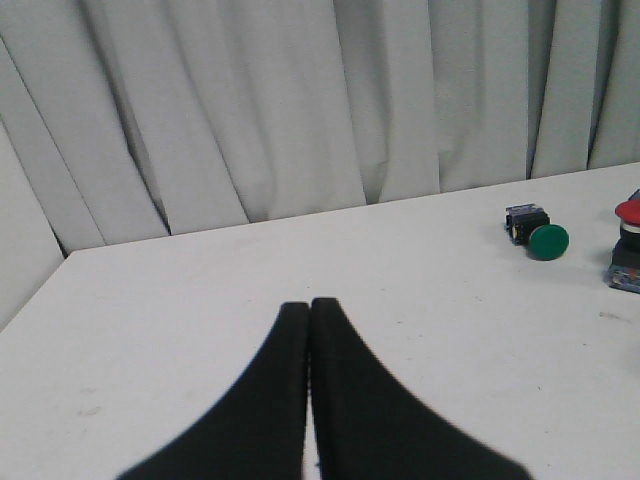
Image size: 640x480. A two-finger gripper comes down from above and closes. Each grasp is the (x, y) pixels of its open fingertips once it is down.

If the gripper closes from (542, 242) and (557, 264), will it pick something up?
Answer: Yes

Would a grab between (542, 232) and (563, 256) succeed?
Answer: No

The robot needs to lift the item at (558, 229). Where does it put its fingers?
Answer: [[509, 259], [584, 247]]

